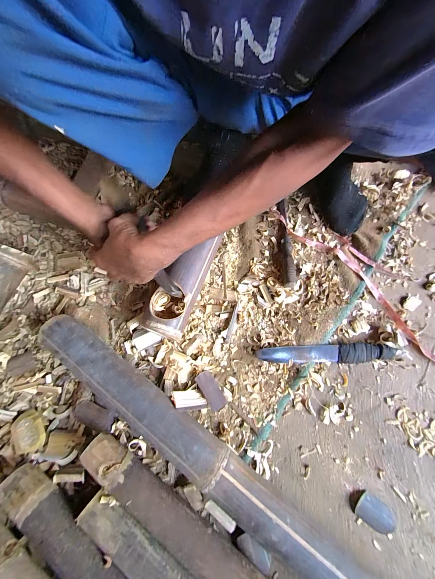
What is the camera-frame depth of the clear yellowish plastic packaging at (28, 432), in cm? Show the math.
Edge pixels: (28, 410), (28, 454)
True size across the view ≈ 8.1 cm
Apparent size = 454 - 410 = 44 px
Focal length ≈ 230 px
Depth = focal length × true size / apparent size = 230 × 8.1 / 44 = 42.3 cm
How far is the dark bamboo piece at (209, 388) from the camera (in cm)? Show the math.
Edge pixels: (200, 372), (221, 409)
True size across the view ≈ 7.8 cm
Apparent size = √((221 - 200)² + (409 - 372)²) = 43 px
Depth = focal length × true size / apparent size = 230 × 7.8 / 43 = 41.7 cm
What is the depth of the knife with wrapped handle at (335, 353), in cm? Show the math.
Edge pixels: (255, 353), (396, 353)
True size across the view ≈ 27.3 cm
Apparent size = 396 - 255 = 141 px
Depth = focal length × true size / apparent size = 230 × 27.3 / 141 = 44.5 cm
